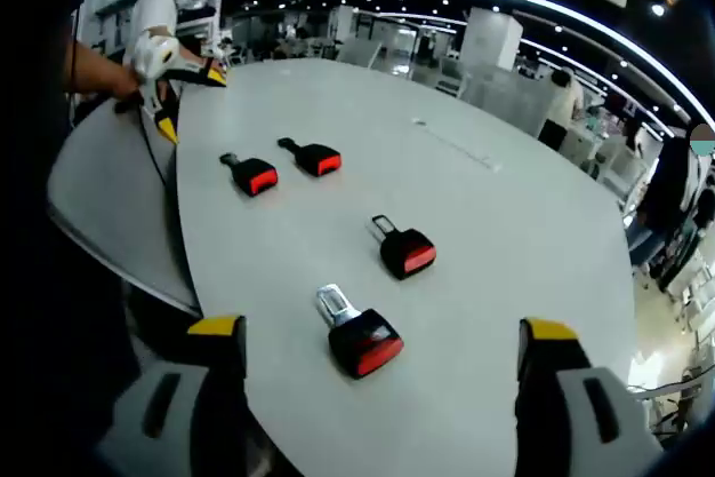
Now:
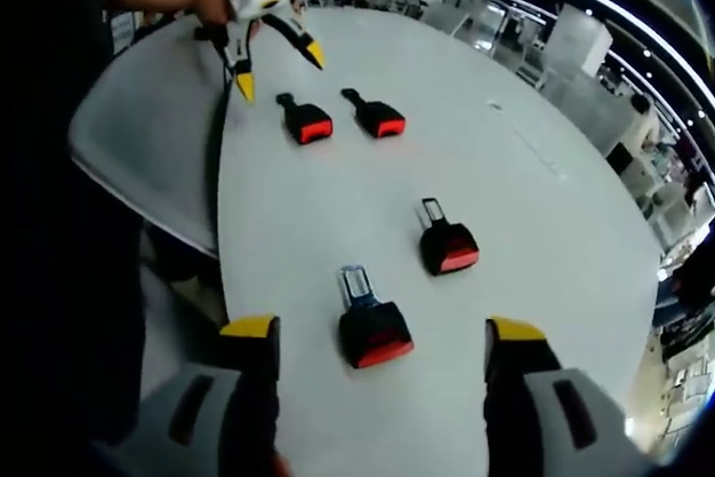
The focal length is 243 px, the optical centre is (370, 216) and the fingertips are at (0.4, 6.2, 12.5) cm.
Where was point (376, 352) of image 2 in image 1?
[370, 358]
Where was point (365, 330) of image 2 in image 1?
[354, 340]
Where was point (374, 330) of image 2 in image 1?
[362, 338]
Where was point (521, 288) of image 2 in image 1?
[485, 270]
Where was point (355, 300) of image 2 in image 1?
[336, 317]
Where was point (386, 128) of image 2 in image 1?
[325, 166]
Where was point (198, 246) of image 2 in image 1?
[180, 305]
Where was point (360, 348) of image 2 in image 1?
[354, 358]
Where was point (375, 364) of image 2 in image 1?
[373, 370]
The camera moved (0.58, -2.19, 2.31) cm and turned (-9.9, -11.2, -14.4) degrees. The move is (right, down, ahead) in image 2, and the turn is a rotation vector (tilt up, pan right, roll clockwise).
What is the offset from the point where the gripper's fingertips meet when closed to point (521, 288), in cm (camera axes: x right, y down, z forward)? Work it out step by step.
Same point in image 1: (485, 270)
Lens distortion: too large to triangulate
Depth by eye ≈ 23.5 cm
Right of the camera ≈ 17.6 cm
Down from the camera ≈ 8.5 cm
From the fingertips = (right, down, depth) - fingertips = (17.6, 8.5, 23.5) - (0.4, 6.2, 12.5) = (17.2, 2.3, 11.0) cm
Between the fingers? no
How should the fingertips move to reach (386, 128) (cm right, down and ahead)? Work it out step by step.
Same point in image 1: (325, 166)
Lens distortion: too large to triangulate
Depth by eye ≈ 31.8 cm
Right of the camera ≈ 2.2 cm
Down from the camera ≈ -12.0 cm
From the fingertips = (right, down, depth) - fingertips = (2.2, -12.0, 31.8) - (0.4, 6.2, 12.5) = (1.8, -18.2, 19.3) cm
Between the fingers? no
